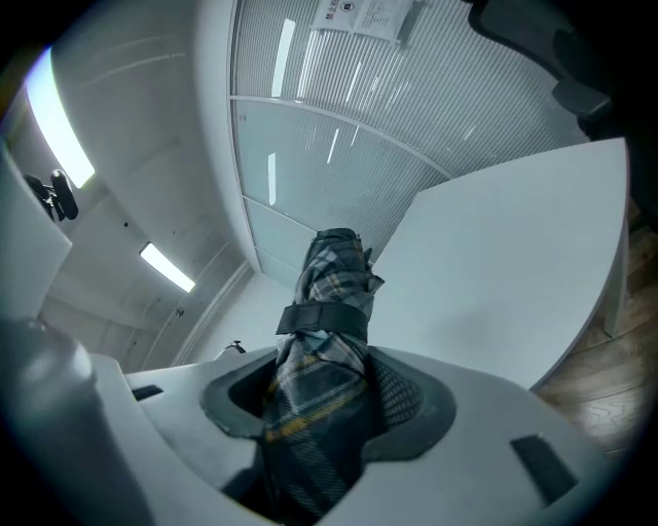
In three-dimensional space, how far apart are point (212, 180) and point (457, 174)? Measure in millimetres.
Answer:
2477 mm
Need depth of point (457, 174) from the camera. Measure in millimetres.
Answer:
671 mm
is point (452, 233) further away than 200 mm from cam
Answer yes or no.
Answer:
yes
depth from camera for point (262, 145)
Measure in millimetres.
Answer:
1033 mm
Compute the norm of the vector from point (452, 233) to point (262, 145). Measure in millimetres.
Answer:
1431 mm
